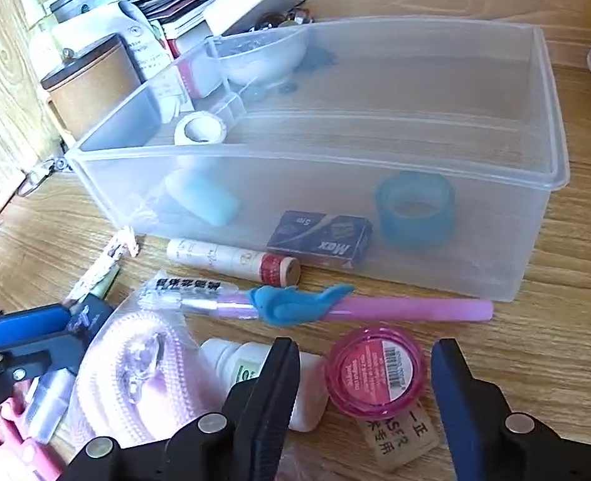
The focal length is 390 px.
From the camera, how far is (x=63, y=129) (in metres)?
0.387

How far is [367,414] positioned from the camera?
0.387 ft

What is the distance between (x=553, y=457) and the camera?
0.177 ft

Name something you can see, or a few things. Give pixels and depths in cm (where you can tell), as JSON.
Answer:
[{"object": "pink round pot", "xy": [374, 370], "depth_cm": 12.7}, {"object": "clear bin", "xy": [549, 134]}]

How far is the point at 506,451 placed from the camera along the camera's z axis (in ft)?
0.204

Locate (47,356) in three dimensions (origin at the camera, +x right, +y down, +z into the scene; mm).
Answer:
(-125, 54, 157)

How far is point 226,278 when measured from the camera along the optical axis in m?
0.207

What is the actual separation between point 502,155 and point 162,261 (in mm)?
221

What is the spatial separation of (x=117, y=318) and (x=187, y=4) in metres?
0.306

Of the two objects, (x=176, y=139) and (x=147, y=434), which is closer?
(x=147, y=434)

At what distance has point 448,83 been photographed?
0.236 metres

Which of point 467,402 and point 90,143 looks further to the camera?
point 90,143

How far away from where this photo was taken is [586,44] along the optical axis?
0.800 feet

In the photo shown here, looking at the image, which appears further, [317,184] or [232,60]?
[232,60]

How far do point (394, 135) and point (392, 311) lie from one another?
14.8 cm

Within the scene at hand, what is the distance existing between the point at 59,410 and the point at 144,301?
4.17 inches

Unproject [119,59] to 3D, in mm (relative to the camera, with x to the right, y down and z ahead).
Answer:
(-172, -168, 312)

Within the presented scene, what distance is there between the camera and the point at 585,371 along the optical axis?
11.5 cm
